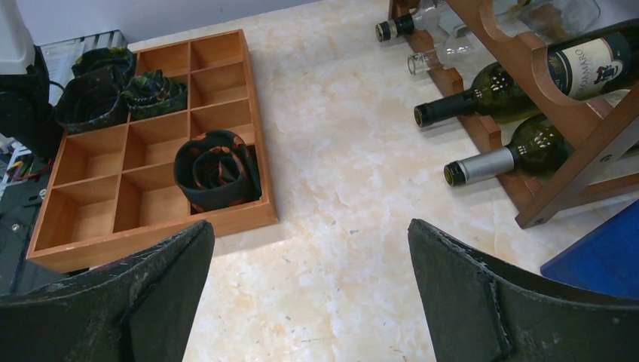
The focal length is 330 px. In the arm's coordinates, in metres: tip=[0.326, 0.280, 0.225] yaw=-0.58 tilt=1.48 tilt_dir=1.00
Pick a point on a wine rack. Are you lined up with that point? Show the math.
Wine rack: pixel (595, 124)
Spot straight below the gripper: (326, 326)
Offset right in the picture ≈ 0.212 m
Offset up in the picture ≈ 0.108 m
Picture right, in the arm's axes = (cos(yaw), sin(yaw)) = (cos(-0.58), sin(-0.58)) = (0.836, -0.548)
Picture up, in the arm's axes = (-sin(yaw), cos(yaw)) = (0.548, 0.836)
Move = offset right × picture right + offset up × picture up = 0.212 × (0.836, -0.548) + 0.108 × (0.548, 0.836) = (0.236, -0.026) m
New position = tip + move = (0.326, 0.280) + (0.236, -0.026) = (0.562, 0.254) m
Length of the move = √(0.236² + (-0.026)²) = 0.237 m
Lined up (within 0.02 m)? 0.237 ≥ 0.02, so no
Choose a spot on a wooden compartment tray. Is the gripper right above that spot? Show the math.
Wooden compartment tray: pixel (116, 207)
Spot straight below the gripper: (326, 326)
Offset right in the picture ≈ -0.233 m
Offset up in the picture ≈ 0.118 m
Picture right, in the arm's axes = (cos(yaw), sin(yaw)) = (cos(-0.58), sin(-0.58)) = (0.836, -0.548)
Picture up, in the arm's axes = (-sin(yaw), cos(yaw)) = (0.548, 0.836)
Move = offset right × picture right + offset up × picture up = -0.233 × (0.836, -0.548) + 0.118 × (0.548, 0.836) = (-0.130, 0.226) m
New position = tip + move = (0.326, 0.280) + (-0.130, 0.226) = (0.196, 0.506) m
Length of the move = √((-0.130)² + 0.226²) = 0.261 m
Lined up (within 0.02 m)? 0.261 ≥ 0.02, so no
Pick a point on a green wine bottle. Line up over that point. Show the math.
Green wine bottle: pixel (593, 60)
Spot straight below the gripper: (326, 326)
Offset right in the picture ≈ 0.316 m
Offset up in the picture ≈ 0.261 m
Picture right, in the arm's axes = (cos(yaw), sin(yaw)) = (cos(-0.58), sin(-0.58)) = (0.836, -0.548)
Picture up, in the arm's axes = (-sin(yaw), cos(yaw)) = (0.548, 0.836)
Move = offset right × picture right + offset up × picture up = 0.316 × (0.836, -0.548) + 0.261 × (0.548, 0.836) = (0.407, 0.045) m
New position = tip + move = (0.326, 0.280) + (0.407, 0.045) = (0.733, 0.325) m
Length of the move = √(0.407² + 0.045²) = 0.409 m
Lined up already (within 0.02 m)? 0.409 ≥ 0.02, so no
